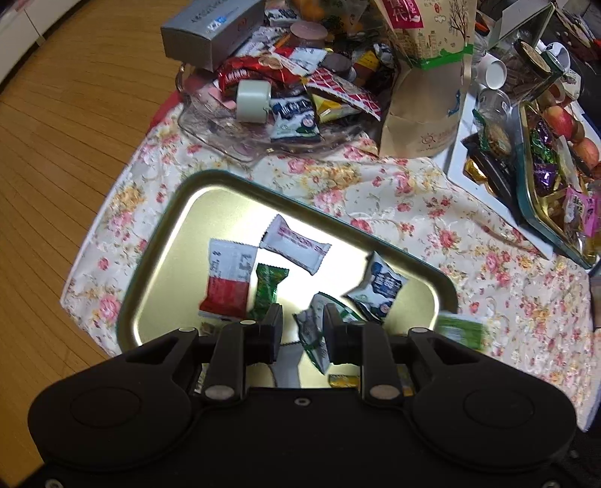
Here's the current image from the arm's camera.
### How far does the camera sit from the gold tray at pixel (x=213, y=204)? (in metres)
0.269m.

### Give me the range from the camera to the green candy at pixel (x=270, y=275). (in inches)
10.3in.

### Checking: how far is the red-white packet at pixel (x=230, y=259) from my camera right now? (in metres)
0.256m.

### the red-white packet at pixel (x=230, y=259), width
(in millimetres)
38mm.

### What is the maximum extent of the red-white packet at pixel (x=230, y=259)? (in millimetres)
73mm.

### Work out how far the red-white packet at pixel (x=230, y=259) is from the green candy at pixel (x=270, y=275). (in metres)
0.040m.

